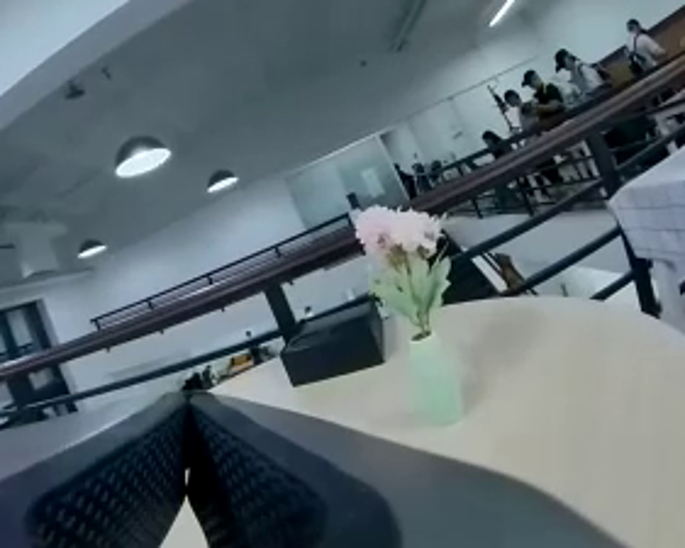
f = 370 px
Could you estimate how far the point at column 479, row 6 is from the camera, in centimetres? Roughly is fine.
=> 467cm.
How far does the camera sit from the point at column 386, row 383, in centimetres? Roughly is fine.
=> 69cm.
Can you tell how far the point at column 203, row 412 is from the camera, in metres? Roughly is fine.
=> 0.10m.
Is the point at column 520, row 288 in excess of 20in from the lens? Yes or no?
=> Yes.
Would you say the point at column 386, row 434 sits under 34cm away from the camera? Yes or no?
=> No.
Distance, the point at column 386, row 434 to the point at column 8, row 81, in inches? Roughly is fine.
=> 70in.
